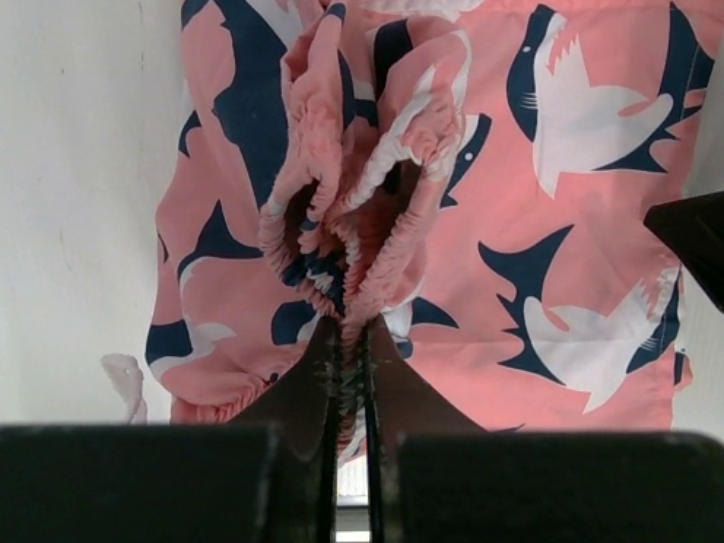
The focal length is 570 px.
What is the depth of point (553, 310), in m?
0.341
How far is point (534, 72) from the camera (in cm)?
28.8
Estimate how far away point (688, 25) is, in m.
0.286
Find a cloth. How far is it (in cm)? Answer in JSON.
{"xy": [445, 94], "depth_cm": 13.8}
